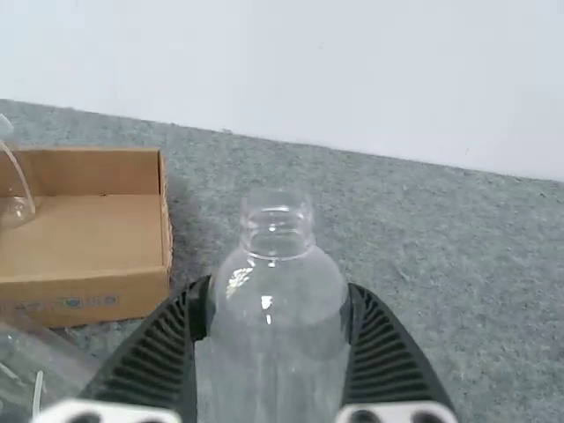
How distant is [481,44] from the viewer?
46.9 centimetres

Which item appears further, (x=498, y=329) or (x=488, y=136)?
(x=488, y=136)

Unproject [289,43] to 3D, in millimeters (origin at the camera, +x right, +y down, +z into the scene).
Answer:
(-1, -196, 464)

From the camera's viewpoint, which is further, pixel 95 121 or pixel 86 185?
pixel 95 121

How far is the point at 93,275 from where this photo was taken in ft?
0.884

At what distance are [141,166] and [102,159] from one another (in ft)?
0.111

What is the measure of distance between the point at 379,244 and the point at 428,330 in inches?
4.05

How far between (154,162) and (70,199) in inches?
3.48

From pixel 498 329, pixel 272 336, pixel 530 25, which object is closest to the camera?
pixel 272 336

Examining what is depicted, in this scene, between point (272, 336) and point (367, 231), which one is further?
point (367, 231)

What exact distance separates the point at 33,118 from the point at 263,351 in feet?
1.657

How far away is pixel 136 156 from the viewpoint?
14.70 inches

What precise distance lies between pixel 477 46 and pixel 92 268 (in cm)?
47.5

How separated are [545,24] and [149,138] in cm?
48.5

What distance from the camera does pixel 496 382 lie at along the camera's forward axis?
31.7 cm

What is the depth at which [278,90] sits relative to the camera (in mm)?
499

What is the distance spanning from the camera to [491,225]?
18.80 inches

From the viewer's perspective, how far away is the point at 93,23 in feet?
1.441

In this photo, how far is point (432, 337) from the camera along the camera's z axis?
34.2 centimetres

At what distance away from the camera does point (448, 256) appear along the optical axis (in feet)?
1.387

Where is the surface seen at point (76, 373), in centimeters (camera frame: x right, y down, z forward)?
(-14.5, 10.9, 26.9)

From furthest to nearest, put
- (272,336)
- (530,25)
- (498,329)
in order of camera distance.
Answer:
(530,25), (498,329), (272,336)

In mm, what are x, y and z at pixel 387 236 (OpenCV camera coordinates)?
(105, 27, 431)
